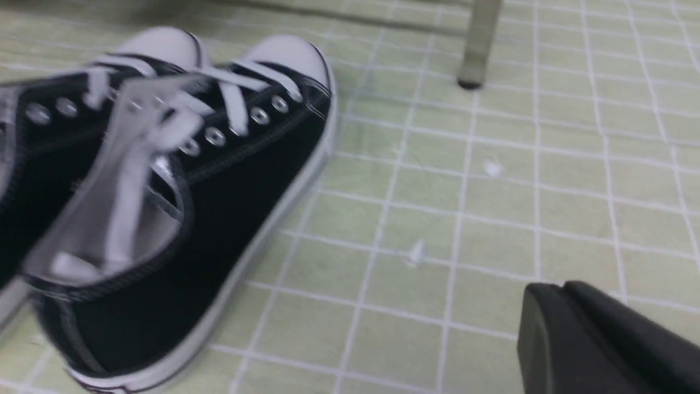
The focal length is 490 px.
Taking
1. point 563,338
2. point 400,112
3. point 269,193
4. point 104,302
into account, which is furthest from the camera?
point 400,112

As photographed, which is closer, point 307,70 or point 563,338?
point 563,338

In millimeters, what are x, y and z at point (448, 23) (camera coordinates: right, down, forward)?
(95, -172, 483)

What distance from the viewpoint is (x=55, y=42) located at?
45.6 cm

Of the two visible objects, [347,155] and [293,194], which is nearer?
[293,194]

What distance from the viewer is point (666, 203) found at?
1.074 ft

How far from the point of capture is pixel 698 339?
10.24 inches

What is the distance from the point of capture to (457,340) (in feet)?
0.845

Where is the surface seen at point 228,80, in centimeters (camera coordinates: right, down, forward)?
(-7.1, -7.0, 28.9)

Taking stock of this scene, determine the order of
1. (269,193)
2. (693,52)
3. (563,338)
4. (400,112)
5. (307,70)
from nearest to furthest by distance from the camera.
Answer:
(563,338), (269,193), (307,70), (400,112), (693,52)

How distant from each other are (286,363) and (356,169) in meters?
0.145

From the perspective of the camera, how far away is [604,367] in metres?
0.080

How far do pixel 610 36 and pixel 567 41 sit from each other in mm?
46

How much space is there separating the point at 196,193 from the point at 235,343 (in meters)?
0.080

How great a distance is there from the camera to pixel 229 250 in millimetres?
257

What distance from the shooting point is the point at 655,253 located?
29.9cm

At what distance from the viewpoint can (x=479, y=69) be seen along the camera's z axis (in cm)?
39.7

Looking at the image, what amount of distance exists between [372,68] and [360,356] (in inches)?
10.31

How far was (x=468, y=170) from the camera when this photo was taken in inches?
13.61

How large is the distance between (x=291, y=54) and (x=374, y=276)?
6.39 inches

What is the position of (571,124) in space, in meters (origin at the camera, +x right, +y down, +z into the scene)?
(0.170, -0.058, 0.382)

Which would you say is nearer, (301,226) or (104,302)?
(104,302)

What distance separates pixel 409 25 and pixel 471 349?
332 millimetres
